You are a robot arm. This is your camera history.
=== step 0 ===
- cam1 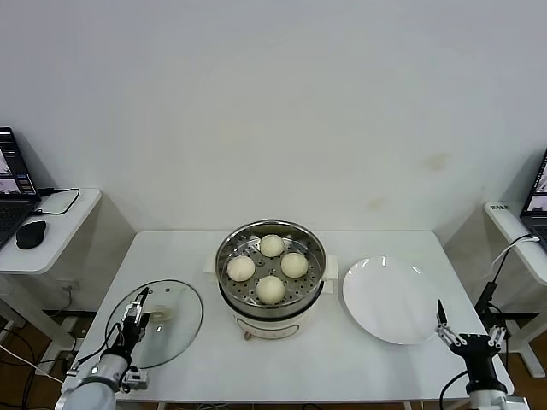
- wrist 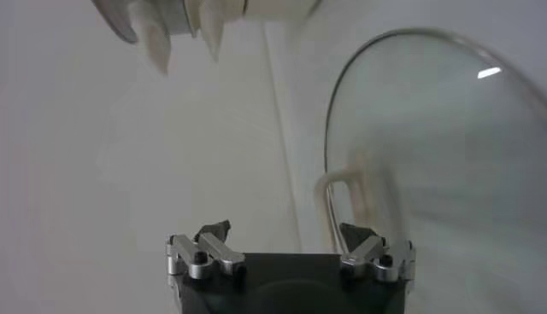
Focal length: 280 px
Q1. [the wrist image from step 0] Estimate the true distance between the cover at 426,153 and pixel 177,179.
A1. 19.2 inches

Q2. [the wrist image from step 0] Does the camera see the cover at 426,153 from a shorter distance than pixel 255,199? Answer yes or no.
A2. Yes

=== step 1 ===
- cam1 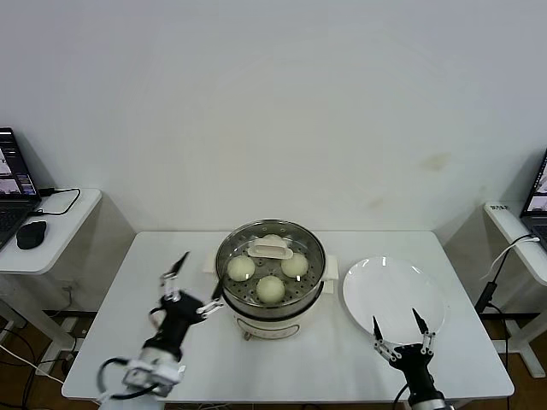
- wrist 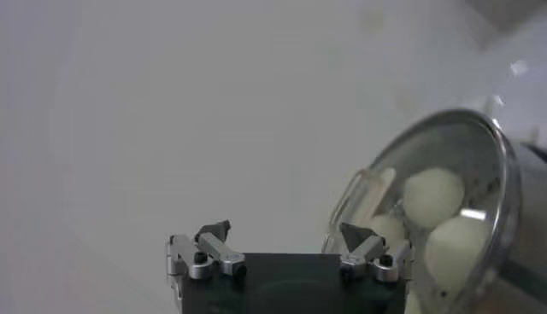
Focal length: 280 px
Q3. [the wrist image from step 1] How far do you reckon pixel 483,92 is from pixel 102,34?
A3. approx 35.3 inches

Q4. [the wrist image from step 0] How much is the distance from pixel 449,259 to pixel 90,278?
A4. About 25.2 inches apart.

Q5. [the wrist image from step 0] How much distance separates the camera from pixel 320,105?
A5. Depth: 15.5 inches.

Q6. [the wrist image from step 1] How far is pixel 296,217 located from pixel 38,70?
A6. Estimated: 25.0 inches.

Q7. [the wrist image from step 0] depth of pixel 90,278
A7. It's 22.3 inches away.

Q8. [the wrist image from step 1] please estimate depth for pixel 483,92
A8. 26.4 inches, roughly.

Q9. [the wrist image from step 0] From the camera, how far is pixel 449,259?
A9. Maybe 8.5 inches.

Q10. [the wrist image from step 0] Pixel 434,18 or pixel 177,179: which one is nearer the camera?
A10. Should be pixel 434,18.

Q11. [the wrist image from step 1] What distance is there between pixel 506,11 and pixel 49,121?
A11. It comes to 48.8 inches.

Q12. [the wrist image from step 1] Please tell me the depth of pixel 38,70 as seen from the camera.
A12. 23.2 inches, roughly.

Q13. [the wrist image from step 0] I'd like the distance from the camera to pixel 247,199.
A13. Roughly 23.9 inches from the viewpoint.

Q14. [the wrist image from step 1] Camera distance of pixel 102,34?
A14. Approximately 24.4 inches.

